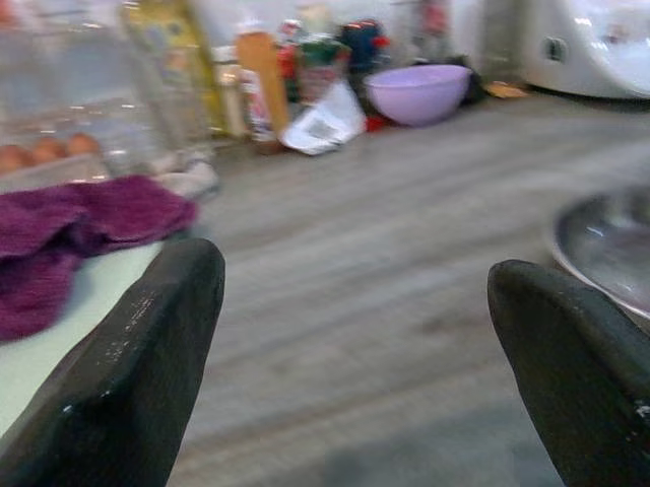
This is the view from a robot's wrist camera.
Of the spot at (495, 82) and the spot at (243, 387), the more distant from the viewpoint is the spot at (495, 82).
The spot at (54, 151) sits 565mm from the camera.
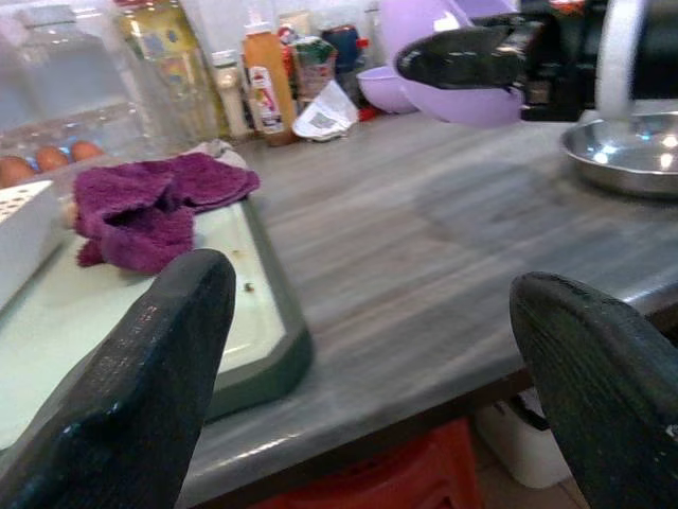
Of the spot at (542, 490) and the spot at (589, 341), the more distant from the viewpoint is the spot at (542, 490).
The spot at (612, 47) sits 175mm from the camera.
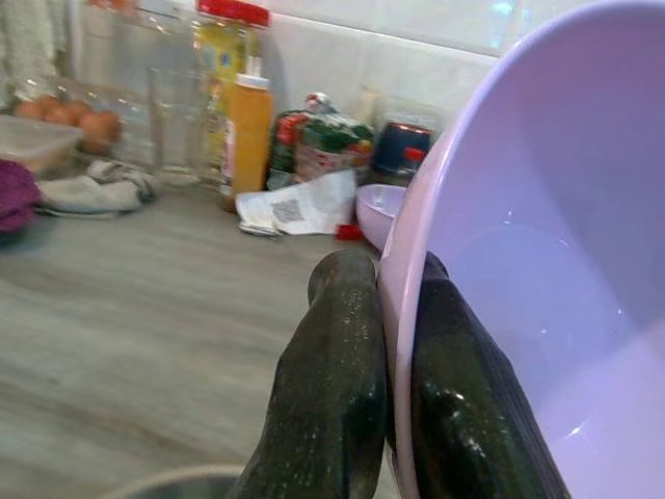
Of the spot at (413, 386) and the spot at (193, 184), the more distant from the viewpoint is the spot at (193, 184).
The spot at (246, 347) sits 304mm from the camera.
